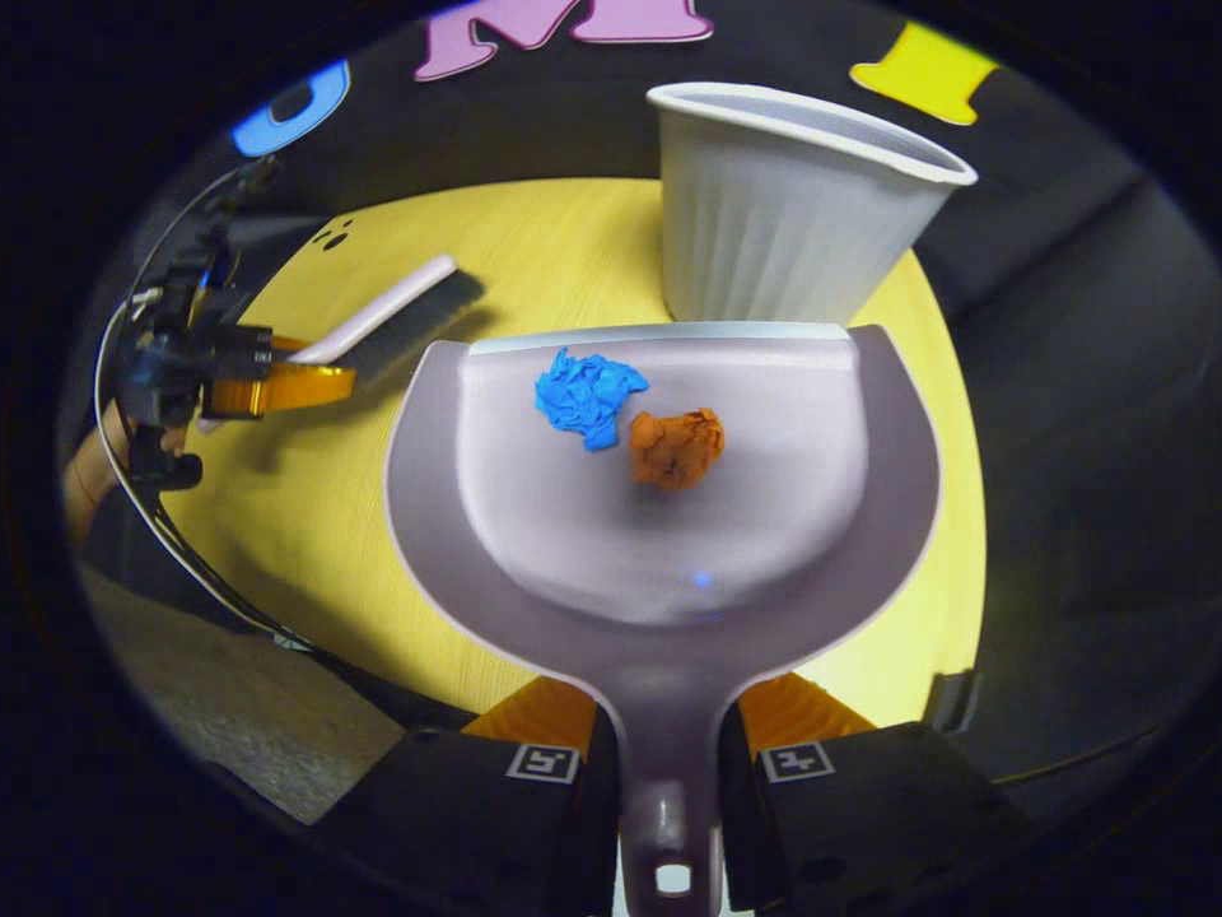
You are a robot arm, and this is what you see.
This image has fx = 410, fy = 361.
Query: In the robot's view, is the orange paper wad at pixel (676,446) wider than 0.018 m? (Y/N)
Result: Y
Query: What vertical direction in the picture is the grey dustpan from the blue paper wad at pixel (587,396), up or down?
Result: down
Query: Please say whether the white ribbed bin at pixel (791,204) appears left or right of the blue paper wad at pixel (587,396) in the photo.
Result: right
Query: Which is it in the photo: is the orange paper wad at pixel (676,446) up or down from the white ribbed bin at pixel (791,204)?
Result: down
